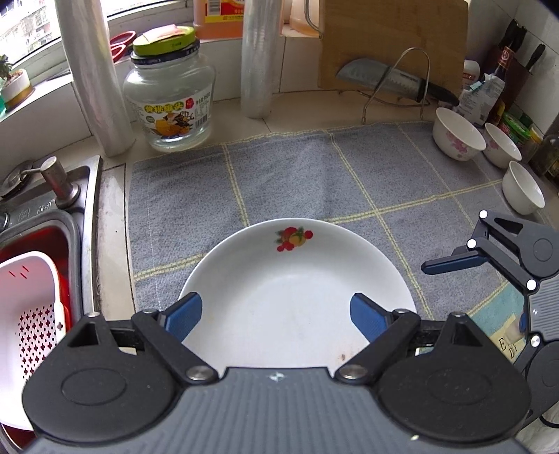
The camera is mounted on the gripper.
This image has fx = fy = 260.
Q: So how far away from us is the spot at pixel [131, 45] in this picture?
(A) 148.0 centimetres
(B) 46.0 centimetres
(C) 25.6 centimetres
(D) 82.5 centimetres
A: C
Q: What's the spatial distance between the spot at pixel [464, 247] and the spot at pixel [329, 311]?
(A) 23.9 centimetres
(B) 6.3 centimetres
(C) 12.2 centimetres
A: C
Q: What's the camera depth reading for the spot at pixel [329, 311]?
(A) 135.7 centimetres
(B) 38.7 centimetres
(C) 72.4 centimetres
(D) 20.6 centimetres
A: D
